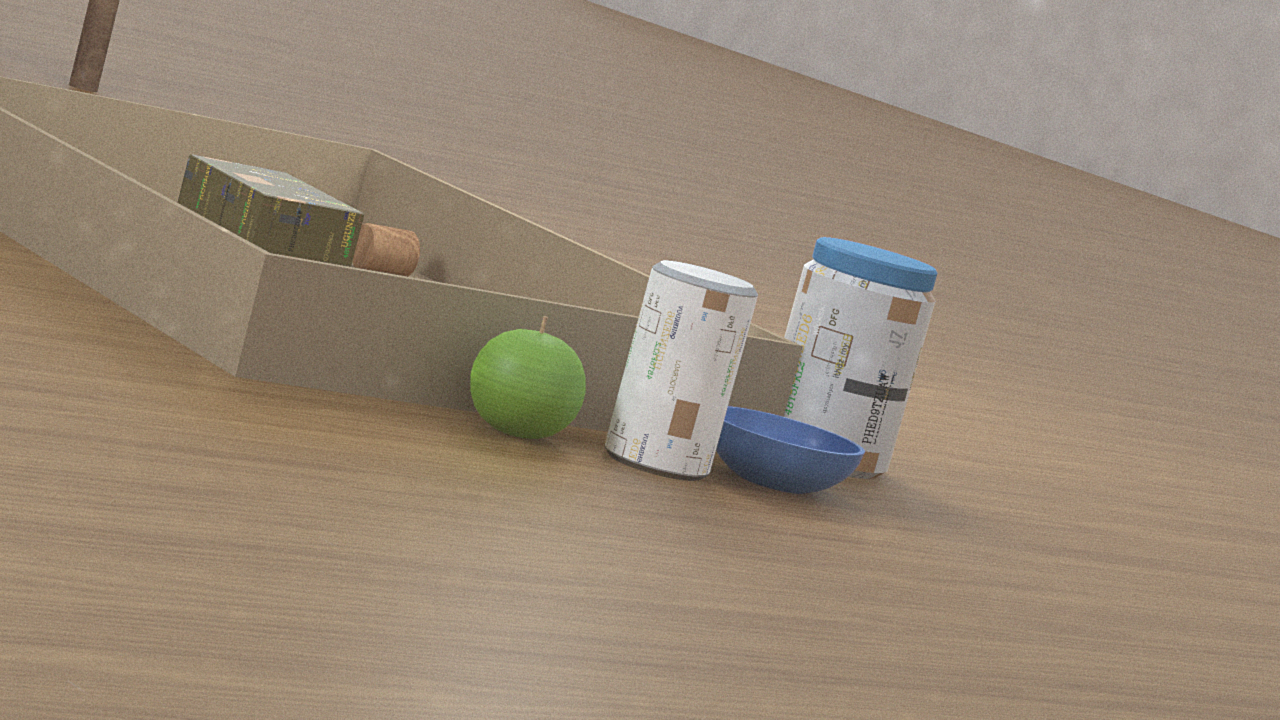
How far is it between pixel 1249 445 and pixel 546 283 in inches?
30.25

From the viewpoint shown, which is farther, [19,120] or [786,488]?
[19,120]

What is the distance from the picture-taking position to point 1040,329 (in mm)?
3431

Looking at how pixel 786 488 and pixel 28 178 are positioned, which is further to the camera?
pixel 28 178

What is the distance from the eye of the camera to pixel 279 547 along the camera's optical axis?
5.335ft

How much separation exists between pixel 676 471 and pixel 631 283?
1.157 ft

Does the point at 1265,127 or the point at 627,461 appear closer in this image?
the point at 627,461

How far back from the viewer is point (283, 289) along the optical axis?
202.9 centimetres

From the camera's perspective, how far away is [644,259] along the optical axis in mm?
3132

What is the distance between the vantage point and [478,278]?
2.567 m

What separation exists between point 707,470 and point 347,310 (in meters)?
0.238

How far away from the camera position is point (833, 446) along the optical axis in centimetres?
218.3

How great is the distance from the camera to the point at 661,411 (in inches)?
81.32

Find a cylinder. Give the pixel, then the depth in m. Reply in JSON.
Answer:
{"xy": [387, 250], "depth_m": 2.555}

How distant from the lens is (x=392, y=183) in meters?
2.688

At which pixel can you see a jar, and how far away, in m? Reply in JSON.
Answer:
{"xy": [858, 344], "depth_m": 2.230}

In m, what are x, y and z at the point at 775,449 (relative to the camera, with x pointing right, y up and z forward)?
(0.083, -0.054, 2.101)

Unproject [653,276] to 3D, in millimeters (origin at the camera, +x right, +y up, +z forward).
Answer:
(8, 50, 2075)

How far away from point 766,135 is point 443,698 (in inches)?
142.74
